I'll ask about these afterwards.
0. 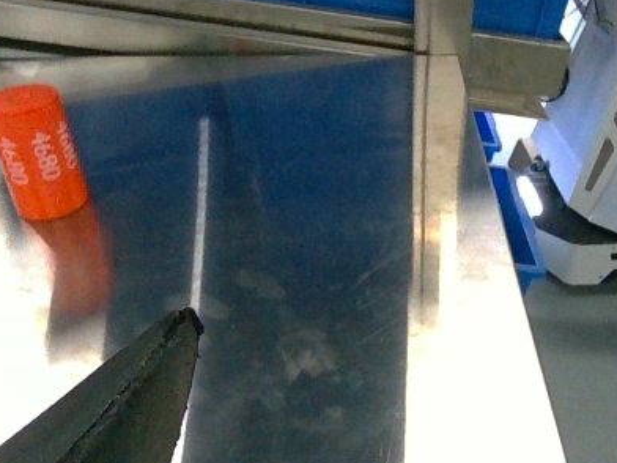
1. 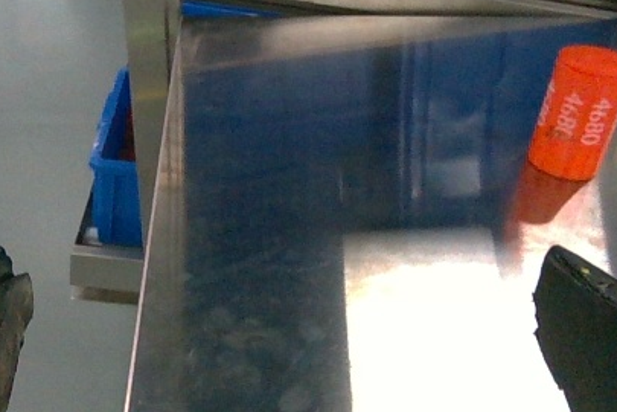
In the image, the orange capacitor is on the right.
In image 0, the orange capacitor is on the left.
